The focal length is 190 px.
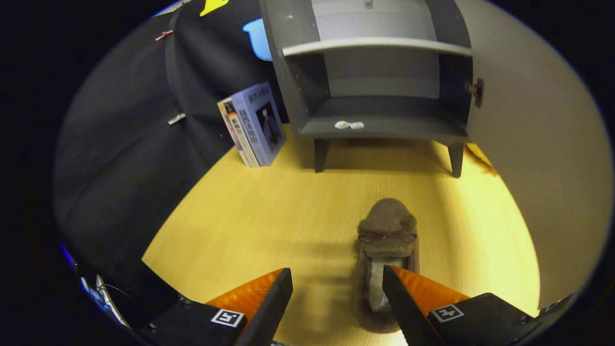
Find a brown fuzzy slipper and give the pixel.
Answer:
[387, 248]

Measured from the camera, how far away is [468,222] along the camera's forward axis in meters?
0.238

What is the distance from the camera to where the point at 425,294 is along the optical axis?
0.241 ft

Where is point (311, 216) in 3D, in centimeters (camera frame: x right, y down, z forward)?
(0.6, 9.2, 34.7)

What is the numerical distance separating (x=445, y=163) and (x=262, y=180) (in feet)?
1.491

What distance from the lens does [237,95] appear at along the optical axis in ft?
1.292

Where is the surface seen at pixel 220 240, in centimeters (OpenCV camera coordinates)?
(-18.4, 15.2, 34.9)

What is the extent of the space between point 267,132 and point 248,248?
0.342 metres

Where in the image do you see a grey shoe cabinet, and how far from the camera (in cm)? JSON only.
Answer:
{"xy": [378, 76], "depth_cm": 47.1}

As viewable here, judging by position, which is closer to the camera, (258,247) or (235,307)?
(235,307)

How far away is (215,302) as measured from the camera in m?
0.080

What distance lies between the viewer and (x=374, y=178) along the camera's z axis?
392 millimetres

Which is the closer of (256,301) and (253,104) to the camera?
(256,301)

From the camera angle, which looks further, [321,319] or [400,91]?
[400,91]

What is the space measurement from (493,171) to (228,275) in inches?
24.94

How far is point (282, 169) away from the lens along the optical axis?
0.502 meters

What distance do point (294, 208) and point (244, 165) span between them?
0.279 metres

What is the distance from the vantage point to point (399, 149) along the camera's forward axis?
456mm

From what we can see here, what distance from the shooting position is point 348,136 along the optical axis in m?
0.336
